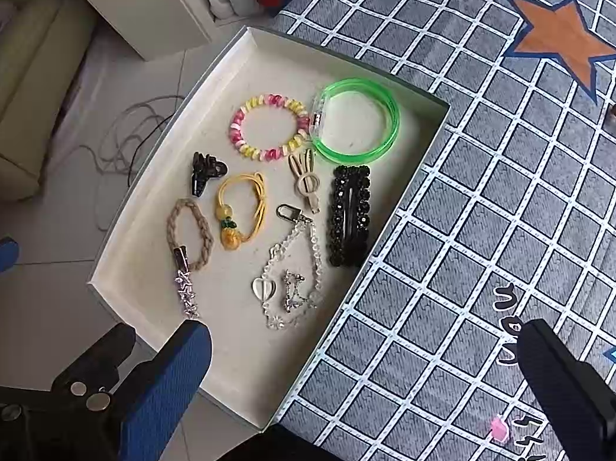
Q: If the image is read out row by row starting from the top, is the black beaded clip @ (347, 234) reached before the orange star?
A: No.
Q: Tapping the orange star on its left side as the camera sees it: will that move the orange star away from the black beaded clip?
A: Yes.
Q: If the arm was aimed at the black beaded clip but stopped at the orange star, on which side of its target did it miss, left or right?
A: Right.
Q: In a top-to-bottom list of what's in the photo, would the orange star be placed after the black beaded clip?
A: No.
